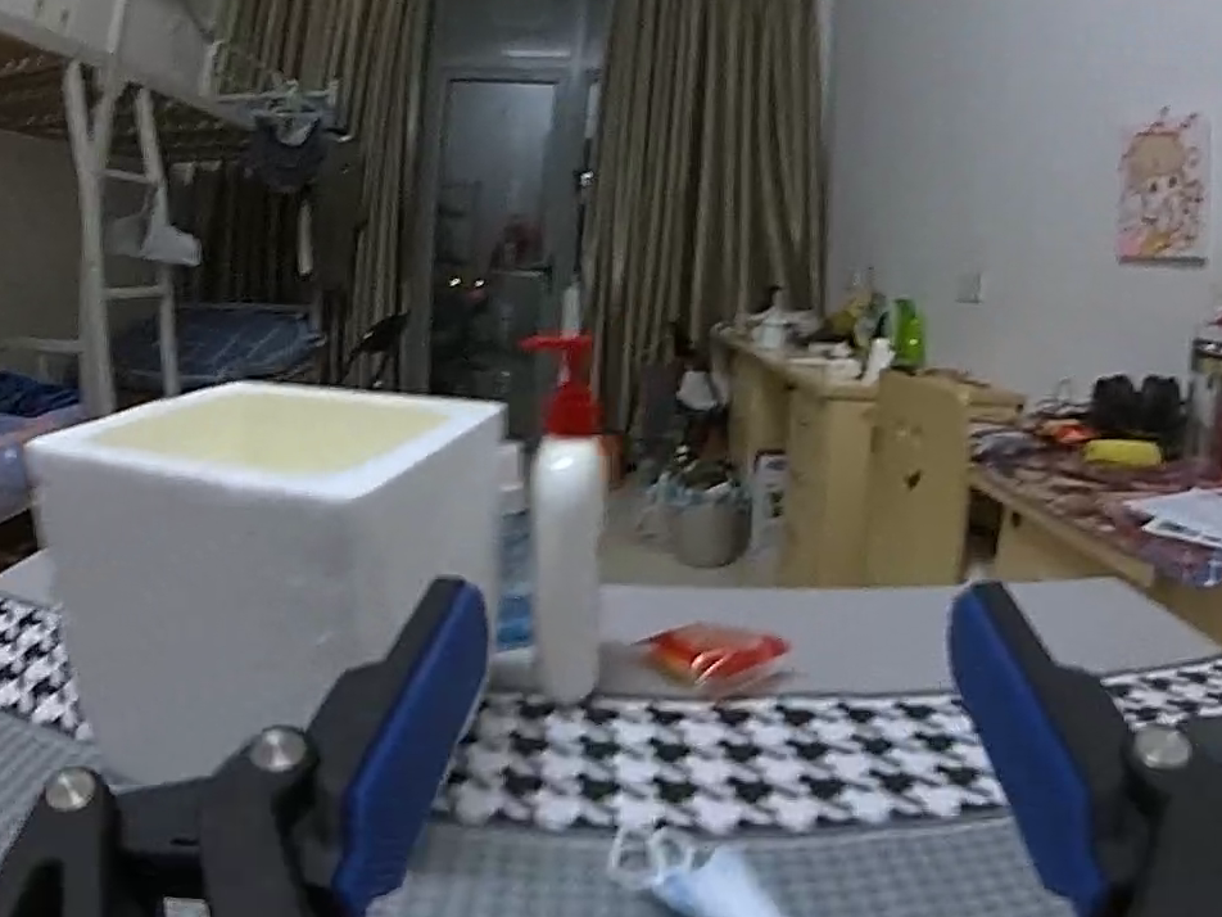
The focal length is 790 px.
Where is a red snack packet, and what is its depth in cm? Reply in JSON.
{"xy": [704, 655], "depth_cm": 43.6}
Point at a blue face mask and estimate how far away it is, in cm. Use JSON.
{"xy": [711, 888], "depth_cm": 24.6}
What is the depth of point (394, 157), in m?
3.575
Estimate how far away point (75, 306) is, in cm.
251.8
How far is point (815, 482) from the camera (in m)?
1.993
